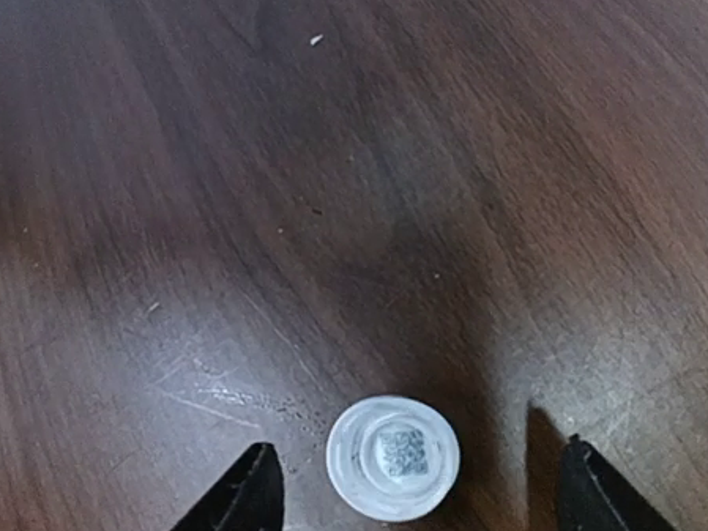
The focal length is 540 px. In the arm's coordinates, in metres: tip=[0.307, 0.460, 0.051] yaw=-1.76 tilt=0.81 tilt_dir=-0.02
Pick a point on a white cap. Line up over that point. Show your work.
White cap: pixel (393, 453)
Spot straight below the gripper: (438, 458)
Error right in the picture ≈ -0.011 m
Error up in the picture ≈ 0.001 m
Picture right, in the arm's axes = (cos(yaw), sin(yaw)) = (cos(-1.76), sin(-1.76)) = (-0.188, -0.982)
Picture up, in the arm's axes = (-sin(yaw), cos(yaw)) = (0.982, -0.188)
Move = error right × picture right + error up × picture up = -0.011 × (-0.188, -0.982) + 0.001 × (0.982, -0.188) = (0.003, 0.011) m
Goal = tip + move = (0.307, 0.460) + (0.003, 0.011) = (0.310, 0.471) m
Distance to move = √(0.003² + 0.011²) = 0.011 m
Lined up to begin with (within 0.02 m)? 0.011 < 0.02, so yes
